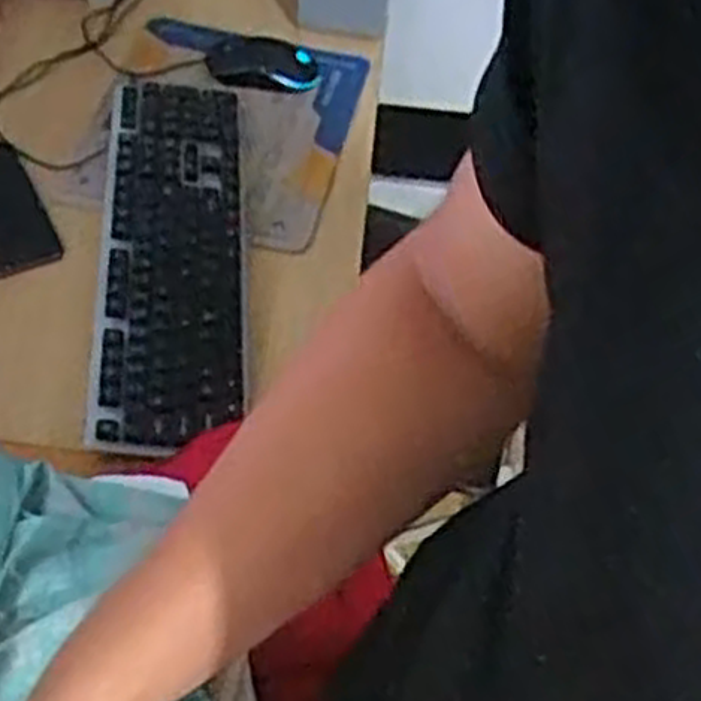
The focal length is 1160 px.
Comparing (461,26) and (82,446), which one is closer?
(82,446)

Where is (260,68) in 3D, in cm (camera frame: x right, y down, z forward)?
(-9.2, -29.0, 118.9)

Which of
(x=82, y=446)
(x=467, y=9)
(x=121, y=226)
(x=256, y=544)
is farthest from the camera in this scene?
(x=467, y=9)

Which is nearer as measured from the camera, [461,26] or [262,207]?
[262,207]

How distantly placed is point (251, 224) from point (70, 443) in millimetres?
265

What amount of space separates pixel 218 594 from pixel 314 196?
0.651 meters

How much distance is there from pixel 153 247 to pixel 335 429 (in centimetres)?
52.3

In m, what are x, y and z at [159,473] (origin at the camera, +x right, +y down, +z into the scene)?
(-0.137, 0.088, 0.826)

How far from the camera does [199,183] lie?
1052mm

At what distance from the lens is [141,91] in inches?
44.19

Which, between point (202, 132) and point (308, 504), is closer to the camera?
point (308, 504)

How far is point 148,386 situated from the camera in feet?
2.901

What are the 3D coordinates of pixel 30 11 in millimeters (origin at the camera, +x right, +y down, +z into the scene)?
(-343, -364, 1228)

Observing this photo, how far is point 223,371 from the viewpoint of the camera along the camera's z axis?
0.915 m

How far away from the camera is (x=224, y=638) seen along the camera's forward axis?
482 mm

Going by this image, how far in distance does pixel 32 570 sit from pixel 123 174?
0.449m

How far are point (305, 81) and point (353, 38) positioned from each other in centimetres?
8.9

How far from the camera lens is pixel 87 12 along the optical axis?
1238 millimetres

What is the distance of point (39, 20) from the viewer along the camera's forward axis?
1213 mm

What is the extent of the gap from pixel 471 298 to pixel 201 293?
1.736 ft

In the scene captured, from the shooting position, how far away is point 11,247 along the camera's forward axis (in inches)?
39.35

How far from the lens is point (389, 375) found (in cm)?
50.4

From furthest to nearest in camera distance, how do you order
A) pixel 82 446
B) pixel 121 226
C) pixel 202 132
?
pixel 202 132 → pixel 121 226 → pixel 82 446
